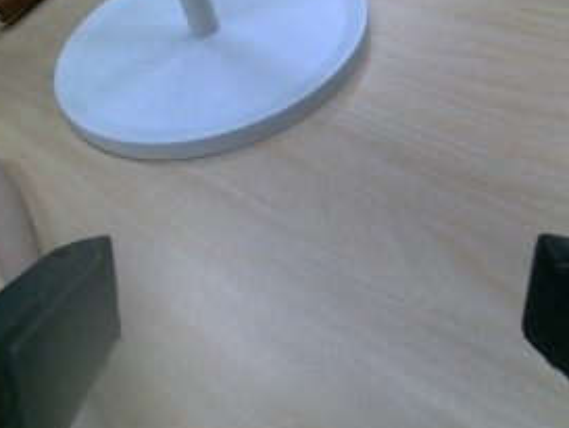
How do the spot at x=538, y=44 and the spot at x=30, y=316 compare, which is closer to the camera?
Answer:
spot at x=30, y=316
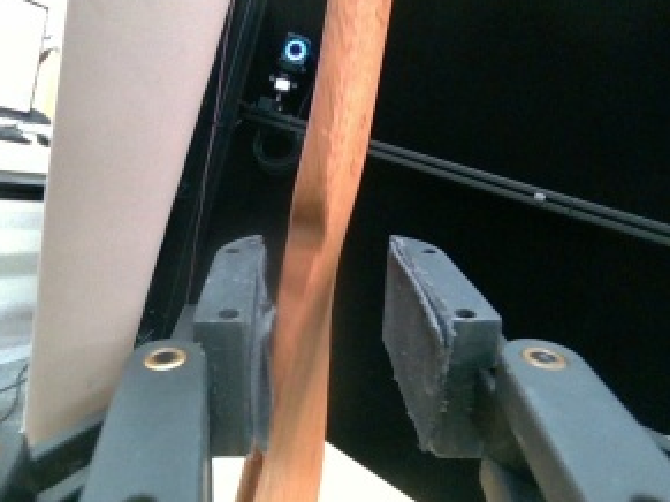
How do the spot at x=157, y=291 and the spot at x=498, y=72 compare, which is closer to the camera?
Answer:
spot at x=498, y=72
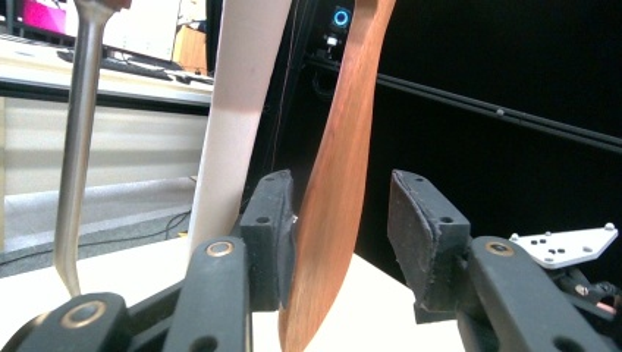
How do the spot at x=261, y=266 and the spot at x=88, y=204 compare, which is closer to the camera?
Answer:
spot at x=261, y=266
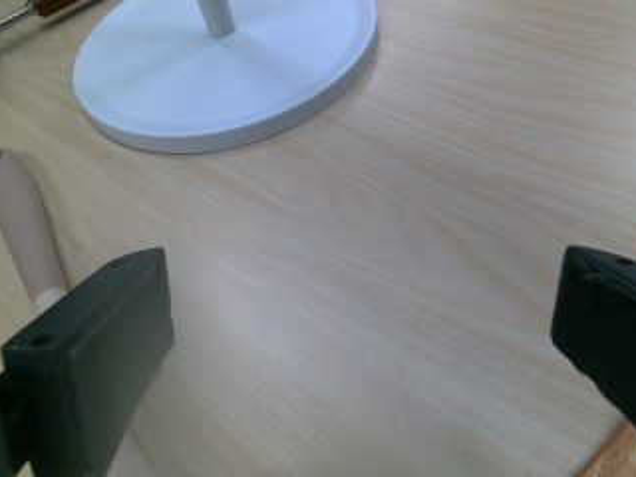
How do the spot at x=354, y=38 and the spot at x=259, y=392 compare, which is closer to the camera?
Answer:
spot at x=259, y=392
